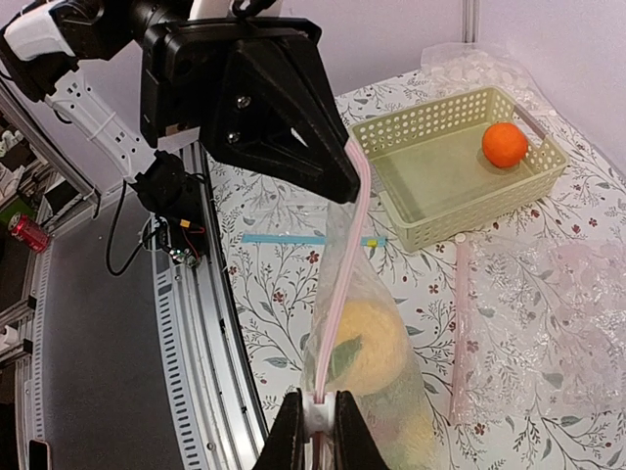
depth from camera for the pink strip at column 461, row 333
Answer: 37.9 centimeters.
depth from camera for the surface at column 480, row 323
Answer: 37.9 centimeters.
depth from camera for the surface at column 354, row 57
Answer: 67.7 centimeters.
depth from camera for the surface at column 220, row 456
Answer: 35.7 centimeters.
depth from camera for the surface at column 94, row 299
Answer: 54.5 centimeters.
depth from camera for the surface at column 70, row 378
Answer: 46.2 centimeters.
